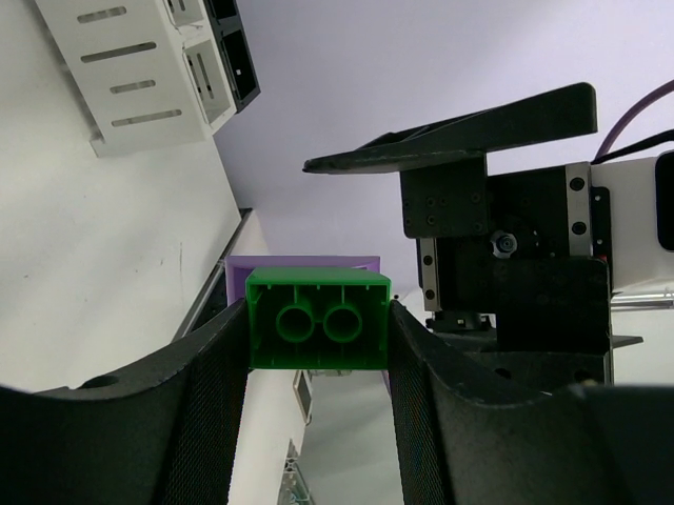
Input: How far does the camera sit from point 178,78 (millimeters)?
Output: 389
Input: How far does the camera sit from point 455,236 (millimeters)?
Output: 221
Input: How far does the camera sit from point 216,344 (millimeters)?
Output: 101
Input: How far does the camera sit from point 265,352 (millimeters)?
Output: 139
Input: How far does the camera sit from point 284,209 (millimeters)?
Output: 856
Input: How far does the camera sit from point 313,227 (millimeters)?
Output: 875
